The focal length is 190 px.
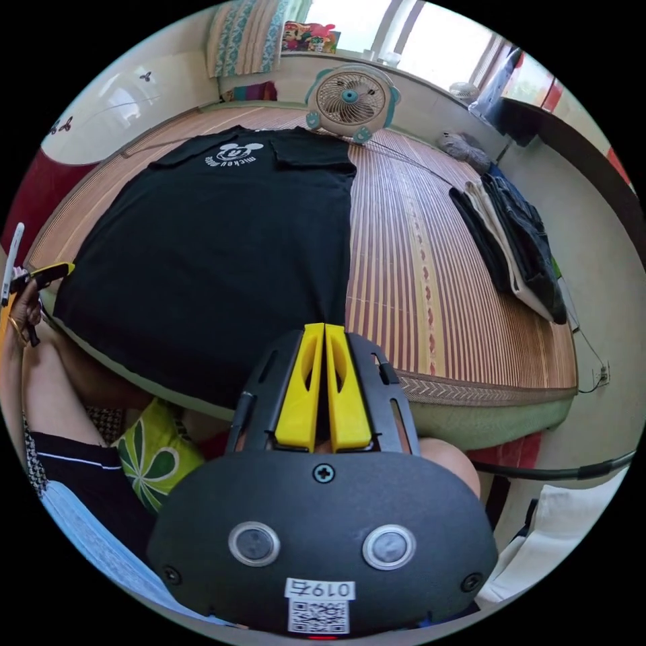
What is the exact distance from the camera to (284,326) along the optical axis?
0.986 feet

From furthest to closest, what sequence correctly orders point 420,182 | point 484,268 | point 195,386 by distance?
1. point 420,182
2. point 484,268
3. point 195,386

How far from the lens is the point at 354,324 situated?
326 mm

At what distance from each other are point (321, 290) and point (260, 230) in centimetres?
19.6

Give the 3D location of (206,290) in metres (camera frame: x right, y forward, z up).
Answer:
(-0.216, 0.302, 0.067)

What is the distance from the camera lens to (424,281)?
387mm

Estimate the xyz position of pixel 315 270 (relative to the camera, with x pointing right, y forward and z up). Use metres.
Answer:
(-0.019, 0.342, 0.106)

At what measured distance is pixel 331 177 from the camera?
18.72 inches

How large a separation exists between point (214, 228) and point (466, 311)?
0.614 metres

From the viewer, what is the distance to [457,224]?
527mm

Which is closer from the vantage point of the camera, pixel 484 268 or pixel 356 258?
pixel 356 258

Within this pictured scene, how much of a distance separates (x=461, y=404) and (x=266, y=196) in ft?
2.134

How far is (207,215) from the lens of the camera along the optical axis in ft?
1.162

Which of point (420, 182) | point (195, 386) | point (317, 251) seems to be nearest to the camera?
point (195, 386)

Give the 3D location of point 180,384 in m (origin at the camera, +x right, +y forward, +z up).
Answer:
(-0.269, 0.279, -0.106)

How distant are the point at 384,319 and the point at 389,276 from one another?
10.1 cm

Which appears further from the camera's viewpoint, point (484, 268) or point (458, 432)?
point (484, 268)

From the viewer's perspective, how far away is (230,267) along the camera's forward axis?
322 mm

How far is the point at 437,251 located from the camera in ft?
1.429

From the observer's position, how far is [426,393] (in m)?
0.299

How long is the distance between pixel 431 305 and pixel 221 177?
0.668m

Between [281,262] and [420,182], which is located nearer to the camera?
[281,262]

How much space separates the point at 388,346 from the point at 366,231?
279 millimetres
